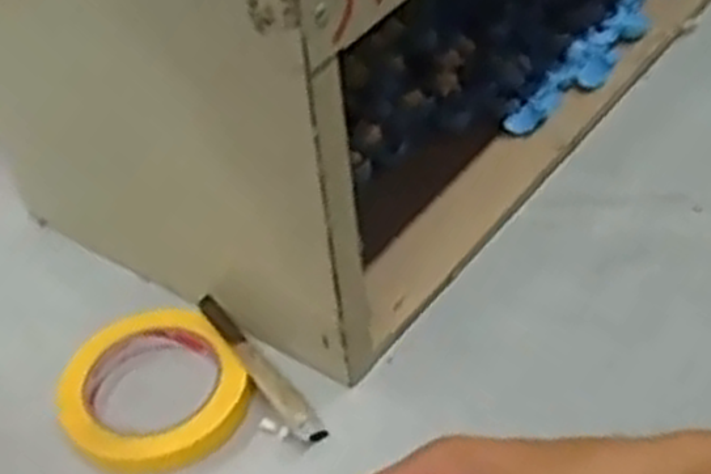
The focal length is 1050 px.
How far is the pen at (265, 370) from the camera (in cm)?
60.0
